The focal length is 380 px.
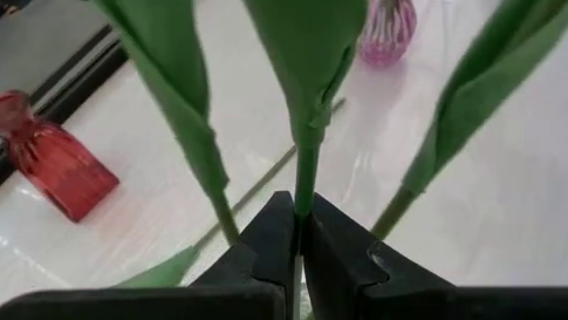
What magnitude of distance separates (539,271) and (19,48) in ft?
7.90

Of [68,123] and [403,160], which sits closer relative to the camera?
[403,160]

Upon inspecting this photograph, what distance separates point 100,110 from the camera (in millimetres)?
386

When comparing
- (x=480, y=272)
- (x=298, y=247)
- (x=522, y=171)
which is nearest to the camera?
(x=298, y=247)

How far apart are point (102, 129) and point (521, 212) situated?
14.61 inches

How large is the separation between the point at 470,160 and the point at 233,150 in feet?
0.65

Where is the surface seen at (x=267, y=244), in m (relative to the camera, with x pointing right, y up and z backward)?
(-0.003, -0.016, -0.074)

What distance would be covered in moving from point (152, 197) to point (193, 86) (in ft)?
0.88

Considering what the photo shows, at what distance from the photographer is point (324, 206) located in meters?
0.10

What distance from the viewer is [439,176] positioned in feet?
1.01

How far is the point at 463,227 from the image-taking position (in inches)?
11.08

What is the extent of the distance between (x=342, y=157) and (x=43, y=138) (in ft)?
0.77

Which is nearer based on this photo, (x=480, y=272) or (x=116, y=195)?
(x=480, y=272)

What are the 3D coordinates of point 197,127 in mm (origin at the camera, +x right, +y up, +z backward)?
(-18, 7, -76)

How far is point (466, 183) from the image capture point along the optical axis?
301mm

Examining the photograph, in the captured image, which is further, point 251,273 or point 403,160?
point 403,160

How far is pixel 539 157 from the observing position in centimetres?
30.7

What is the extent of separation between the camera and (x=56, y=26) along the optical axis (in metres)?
2.01

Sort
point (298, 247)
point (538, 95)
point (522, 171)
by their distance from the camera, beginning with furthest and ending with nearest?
point (538, 95)
point (522, 171)
point (298, 247)

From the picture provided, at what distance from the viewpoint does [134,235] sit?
0.30 meters

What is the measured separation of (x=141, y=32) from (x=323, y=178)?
0.26 meters

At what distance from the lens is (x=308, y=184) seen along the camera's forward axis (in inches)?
3.80

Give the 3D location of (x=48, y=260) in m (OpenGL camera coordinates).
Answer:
(-0.187, -0.080, -0.292)
